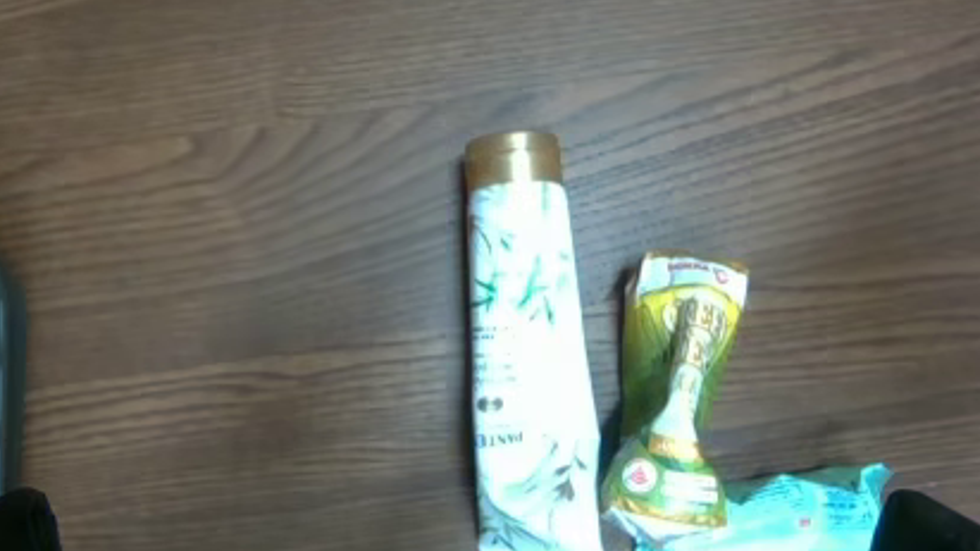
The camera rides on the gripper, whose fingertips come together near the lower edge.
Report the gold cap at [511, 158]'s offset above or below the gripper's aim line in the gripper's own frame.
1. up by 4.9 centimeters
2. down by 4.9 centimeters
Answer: 2
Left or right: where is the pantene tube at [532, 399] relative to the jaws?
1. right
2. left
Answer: 1
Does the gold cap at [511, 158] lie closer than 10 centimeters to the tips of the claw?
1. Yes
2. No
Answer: 2
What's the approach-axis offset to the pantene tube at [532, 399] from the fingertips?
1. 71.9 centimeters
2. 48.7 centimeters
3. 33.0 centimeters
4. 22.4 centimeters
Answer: 4
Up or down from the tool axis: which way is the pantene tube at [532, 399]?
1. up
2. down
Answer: 2
